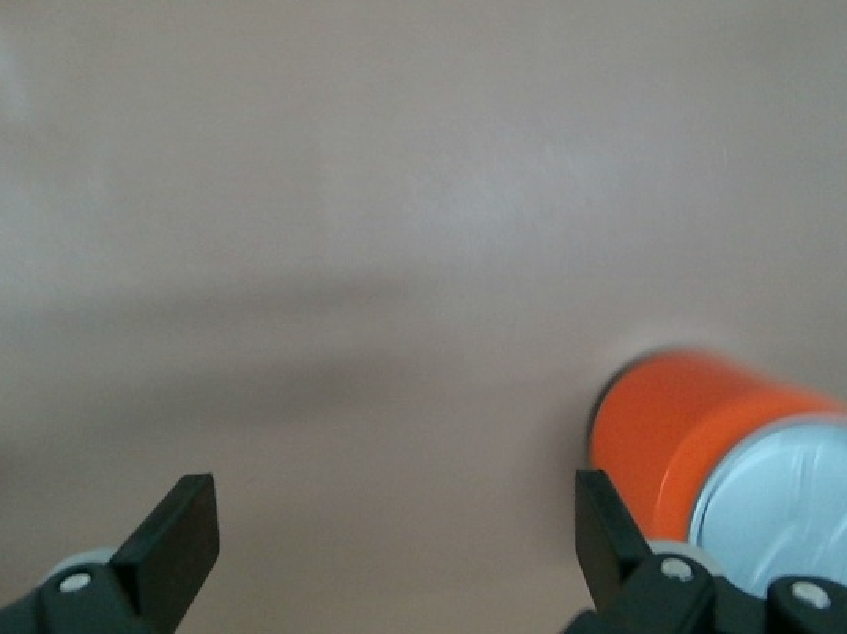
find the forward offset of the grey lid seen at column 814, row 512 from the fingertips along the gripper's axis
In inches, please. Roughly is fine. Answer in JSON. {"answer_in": 8}
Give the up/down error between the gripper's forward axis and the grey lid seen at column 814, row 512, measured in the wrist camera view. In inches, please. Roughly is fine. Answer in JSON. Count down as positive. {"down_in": 5}
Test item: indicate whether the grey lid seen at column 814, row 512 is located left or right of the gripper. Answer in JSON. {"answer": "right"}
